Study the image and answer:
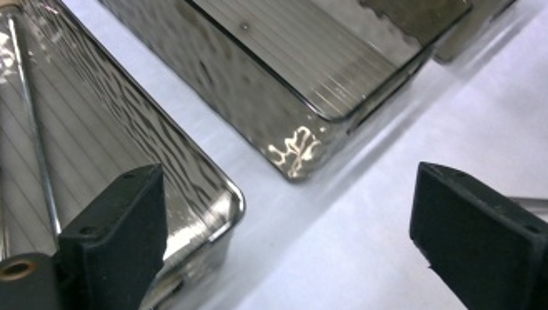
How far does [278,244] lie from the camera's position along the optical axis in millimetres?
218

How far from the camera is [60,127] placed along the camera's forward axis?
0.747 ft

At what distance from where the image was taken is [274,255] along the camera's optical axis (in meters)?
0.214

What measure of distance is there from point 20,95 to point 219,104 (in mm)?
132

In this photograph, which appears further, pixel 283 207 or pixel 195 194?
pixel 283 207

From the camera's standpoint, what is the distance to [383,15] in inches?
11.46

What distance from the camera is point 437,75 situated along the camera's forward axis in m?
0.315

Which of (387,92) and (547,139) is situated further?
(547,139)

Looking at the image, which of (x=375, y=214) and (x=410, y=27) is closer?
(x=375, y=214)

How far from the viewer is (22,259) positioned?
63 millimetres

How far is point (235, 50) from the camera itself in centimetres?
19.2

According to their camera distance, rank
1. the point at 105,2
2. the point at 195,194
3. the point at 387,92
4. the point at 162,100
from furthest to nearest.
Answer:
the point at 105,2 → the point at 162,100 → the point at 387,92 → the point at 195,194

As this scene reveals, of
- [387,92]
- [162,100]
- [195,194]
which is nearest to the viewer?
[195,194]

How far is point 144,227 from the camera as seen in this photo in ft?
0.264

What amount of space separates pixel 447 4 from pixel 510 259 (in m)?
0.232

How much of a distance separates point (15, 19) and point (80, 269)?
0.930 feet

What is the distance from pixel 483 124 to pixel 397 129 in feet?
0.255

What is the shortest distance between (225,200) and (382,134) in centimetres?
15.9

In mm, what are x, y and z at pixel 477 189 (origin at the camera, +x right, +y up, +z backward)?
(46, -8, -83)

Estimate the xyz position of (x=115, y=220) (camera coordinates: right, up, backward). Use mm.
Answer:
(-31, -13, -69)

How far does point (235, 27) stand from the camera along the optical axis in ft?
0.984

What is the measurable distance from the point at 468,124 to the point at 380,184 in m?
0.102

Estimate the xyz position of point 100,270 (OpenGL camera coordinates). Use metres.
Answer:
(-0.031, -0.021, -0.063)
